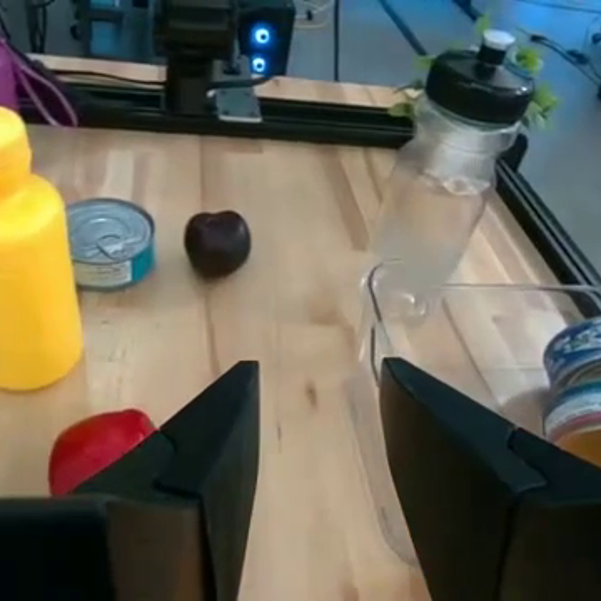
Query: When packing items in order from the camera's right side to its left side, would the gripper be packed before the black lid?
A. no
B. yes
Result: A. no
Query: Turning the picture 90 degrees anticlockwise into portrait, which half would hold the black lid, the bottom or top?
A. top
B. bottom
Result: A. top
